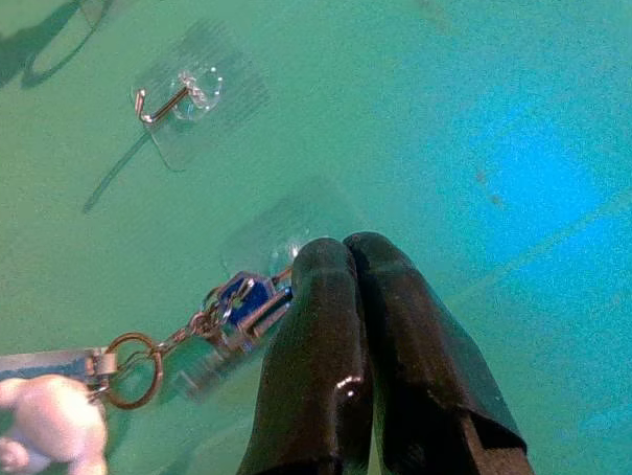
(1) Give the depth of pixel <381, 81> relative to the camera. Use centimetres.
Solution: It's 15.0 cm away.
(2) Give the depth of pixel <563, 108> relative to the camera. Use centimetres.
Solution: It's 12.9 cm away.
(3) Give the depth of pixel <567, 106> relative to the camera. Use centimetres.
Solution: It's 12.8 cm away.
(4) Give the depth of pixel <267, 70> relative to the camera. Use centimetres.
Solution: It's 16.7 cm away.
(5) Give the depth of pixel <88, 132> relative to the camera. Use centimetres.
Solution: It's 19.3 cm away.
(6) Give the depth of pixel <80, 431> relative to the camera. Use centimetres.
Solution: It's 15.4 cm away.
